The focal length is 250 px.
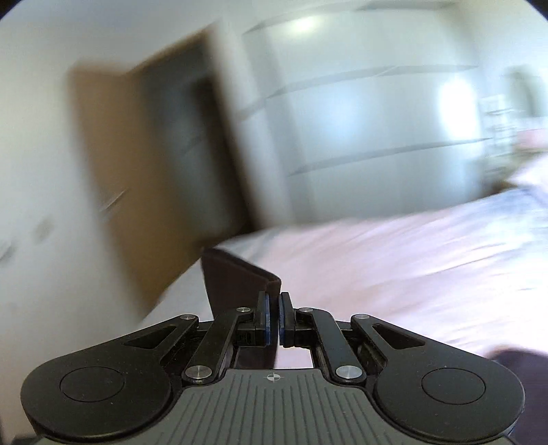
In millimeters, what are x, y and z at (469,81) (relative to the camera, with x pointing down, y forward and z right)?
(-1290, 1343, 1569)

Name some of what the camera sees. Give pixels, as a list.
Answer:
- dark brown-black fabric garment (236, 277)

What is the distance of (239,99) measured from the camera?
1.997 metres

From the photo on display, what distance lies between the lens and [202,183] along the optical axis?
2.497 metres

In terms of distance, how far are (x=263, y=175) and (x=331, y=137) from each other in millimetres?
680

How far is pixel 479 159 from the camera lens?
153.6 cm

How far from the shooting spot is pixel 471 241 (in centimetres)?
67.8

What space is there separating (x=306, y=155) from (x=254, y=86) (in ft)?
2.527

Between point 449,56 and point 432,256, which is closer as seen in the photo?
point 432,256

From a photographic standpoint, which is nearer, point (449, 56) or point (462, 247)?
point (462, 247)

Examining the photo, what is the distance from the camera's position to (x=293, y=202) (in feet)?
7.201

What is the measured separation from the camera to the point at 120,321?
1.354 meters

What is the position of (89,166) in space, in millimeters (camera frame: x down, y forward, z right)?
(-485, 1319, -1253)

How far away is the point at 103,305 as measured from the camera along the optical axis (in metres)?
1.275

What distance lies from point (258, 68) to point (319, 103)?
0.624 metres

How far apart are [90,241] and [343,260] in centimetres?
145.8

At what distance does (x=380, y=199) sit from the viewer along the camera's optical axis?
195.4 cm
